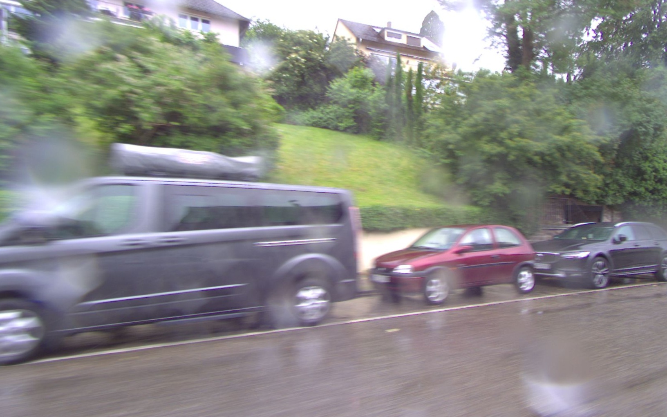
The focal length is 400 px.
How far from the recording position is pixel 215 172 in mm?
5648

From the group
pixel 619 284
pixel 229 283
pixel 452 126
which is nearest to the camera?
pixel 229 283

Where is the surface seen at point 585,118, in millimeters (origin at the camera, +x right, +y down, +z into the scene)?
(9197, -3166, 14296)

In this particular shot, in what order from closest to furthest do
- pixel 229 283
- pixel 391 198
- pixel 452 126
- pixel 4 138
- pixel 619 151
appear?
pixel 229 283 → pixel 4 138 → pixel 391 198 → pixel 452 126 → pixel 619 151

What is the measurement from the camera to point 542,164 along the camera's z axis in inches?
485

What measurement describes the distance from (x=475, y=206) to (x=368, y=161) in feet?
16.4

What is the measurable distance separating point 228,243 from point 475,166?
30.5 feet

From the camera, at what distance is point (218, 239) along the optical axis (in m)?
5.08

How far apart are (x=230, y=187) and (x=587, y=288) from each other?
7928 mm

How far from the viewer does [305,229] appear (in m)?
5.75

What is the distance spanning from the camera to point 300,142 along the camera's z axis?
17.7 metres

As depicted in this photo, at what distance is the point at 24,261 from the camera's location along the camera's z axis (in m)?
4.28

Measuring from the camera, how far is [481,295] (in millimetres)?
8189

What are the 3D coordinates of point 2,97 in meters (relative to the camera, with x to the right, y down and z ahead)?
(-6.72, -2.16, 8.55)

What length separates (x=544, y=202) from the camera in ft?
51.8

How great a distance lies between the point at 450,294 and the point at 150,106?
24.7ft

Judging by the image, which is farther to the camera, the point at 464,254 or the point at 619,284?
the point at 619,284

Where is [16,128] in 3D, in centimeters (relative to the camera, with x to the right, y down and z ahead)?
(-632, -155, 840)

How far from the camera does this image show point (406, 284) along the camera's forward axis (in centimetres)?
693

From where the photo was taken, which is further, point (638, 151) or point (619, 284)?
point (638, 151)

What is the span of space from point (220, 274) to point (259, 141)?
6403mm

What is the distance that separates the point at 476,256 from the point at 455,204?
5587mm

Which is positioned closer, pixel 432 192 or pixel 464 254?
pixel 464 254
